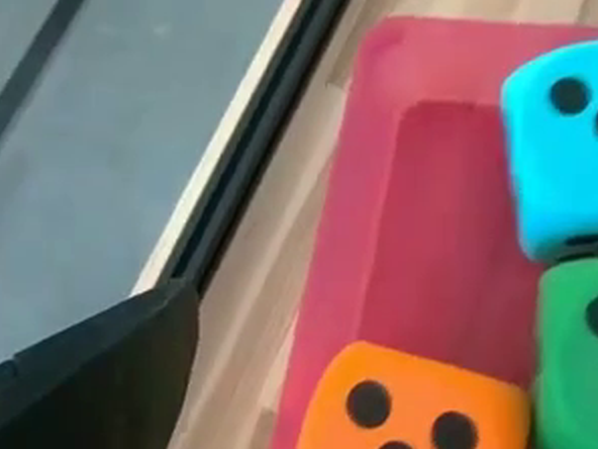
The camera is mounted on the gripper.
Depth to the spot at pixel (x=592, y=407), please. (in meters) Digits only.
0.219

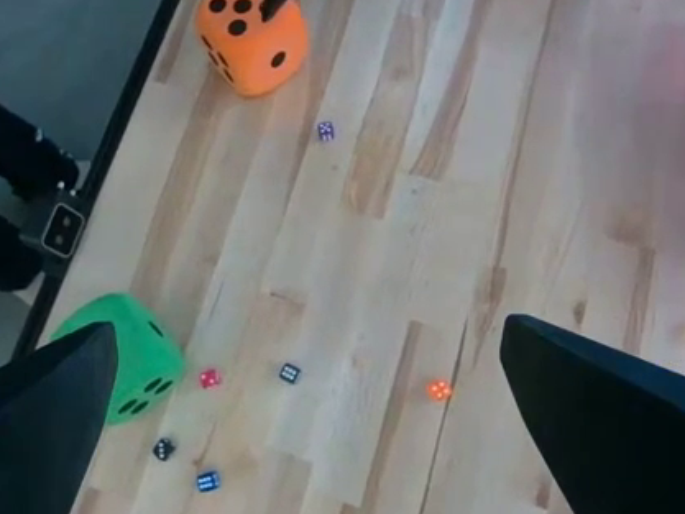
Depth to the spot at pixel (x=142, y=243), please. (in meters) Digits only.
0.488

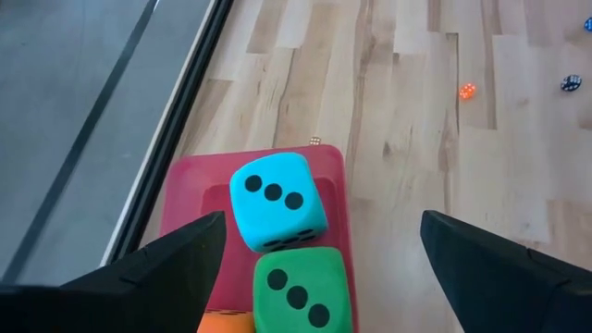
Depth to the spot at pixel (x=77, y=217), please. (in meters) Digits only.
1.383

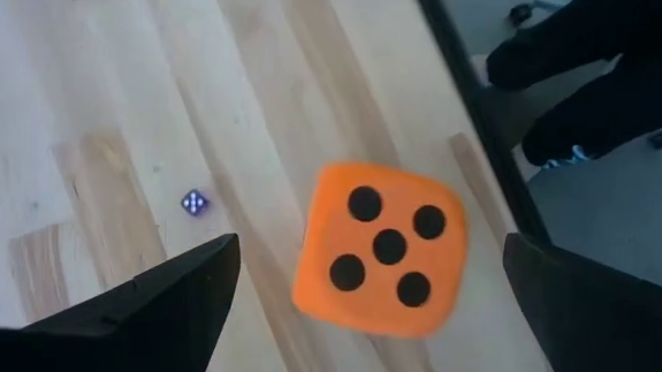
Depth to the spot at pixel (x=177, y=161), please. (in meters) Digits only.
0.248

